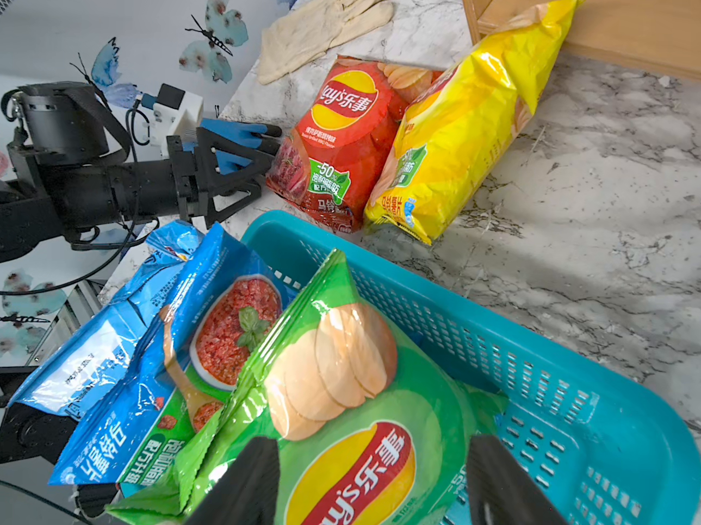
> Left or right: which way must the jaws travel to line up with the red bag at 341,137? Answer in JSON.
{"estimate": "left"}
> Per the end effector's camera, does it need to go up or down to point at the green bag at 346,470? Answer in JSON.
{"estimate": "down"}
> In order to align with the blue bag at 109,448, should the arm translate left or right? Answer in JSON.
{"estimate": "left"}
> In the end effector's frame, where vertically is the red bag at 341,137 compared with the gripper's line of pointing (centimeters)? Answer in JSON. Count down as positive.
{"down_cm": -1.8}
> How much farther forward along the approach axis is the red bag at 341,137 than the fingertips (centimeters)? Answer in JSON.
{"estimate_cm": 33.2}
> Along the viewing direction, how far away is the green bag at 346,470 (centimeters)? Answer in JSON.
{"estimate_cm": 17.0}
